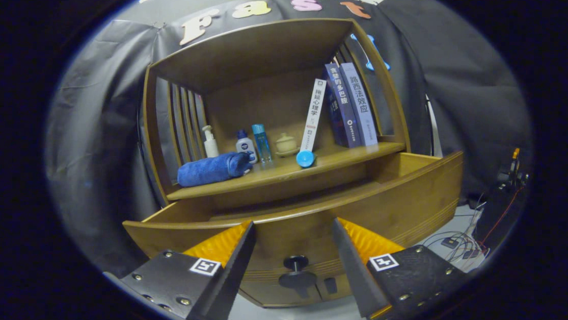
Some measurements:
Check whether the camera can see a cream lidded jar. Yes
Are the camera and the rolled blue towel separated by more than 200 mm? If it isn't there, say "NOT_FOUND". Yes
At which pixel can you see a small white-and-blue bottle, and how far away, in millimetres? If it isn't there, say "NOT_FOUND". (x=245, y=145), 557 mm
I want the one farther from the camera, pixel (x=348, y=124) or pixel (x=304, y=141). pixel (x=304, y=141)
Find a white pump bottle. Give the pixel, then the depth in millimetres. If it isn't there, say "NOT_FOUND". (x=210, y=143), 528 mm
